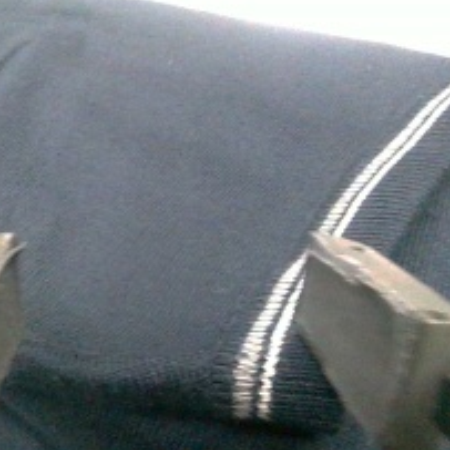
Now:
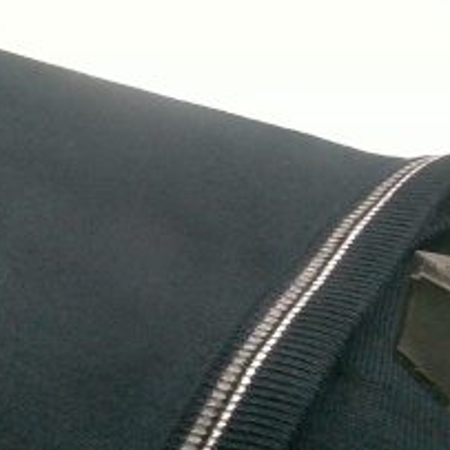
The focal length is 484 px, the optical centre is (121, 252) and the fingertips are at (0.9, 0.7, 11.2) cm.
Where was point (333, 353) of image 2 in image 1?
[426, 191]
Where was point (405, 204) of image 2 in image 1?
out of view
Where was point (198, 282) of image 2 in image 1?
[300, 152]
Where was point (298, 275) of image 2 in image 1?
[390, 142]
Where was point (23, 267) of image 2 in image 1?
[146, 146]
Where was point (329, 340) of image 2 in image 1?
[421, 182]
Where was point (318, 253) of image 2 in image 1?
[406, 127]
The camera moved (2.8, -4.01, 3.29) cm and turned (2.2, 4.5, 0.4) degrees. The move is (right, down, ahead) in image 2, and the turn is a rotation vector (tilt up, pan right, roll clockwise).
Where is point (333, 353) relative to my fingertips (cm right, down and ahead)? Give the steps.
In image 1: (426, 191)
Lens distortion: small
Without the rotation = (426, 191) rotated by (-2.2, -4.5, -0.4) degrees = (374, 210)
Shift in y = 210 - 353 = -143 px
Pixels from centre = 210 - 252 = -42 px
Depth = (focal length × move down - pixels from centre × move ahead) / shift = (484 × (-4.01) - (-42) × 3.29) / (-143) = (-1940.84 - (-138.18)) / (-143) = -1802.66 / (-143) = 12.6 cm
Right of the camera = (x - centre x) × depth / focal length = (333 - 121) × 12.6 / 484 = 5.5 cm
Down from the camera = (y - centre y) × depth / focal length = (353 - 252) × 12.6 / 484 = 2.6 cm
Offset = (right, down, depth) - fingertips = (5.5, 2.6, 12.6) - (0.9, 0.7, 11.2) = (4.6, 1.9, 1.4) cm
Would the fingertips close on that exact spot? no
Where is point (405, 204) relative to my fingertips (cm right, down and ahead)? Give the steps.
In image 1: out of view, so can't triangulate
Depth by eye ≈ 15.4 cm
Right of the camera = (x - centre x) × depth / focal length = (405 - 121) × 15.4 / 484 = 9.0 cm
Down from the camera = (y - centre y) × depth / focal length = (204 - 252) × 15.4 / 484 = -1.5 cm
Offset = (right, down, depth) - fingertips = (9.0, -1.5, 15.4) - (0.9, 0.7, 11.2) = (8.1, -2.2, 4.2) cm
Would the fingertips close on that exact spot? no
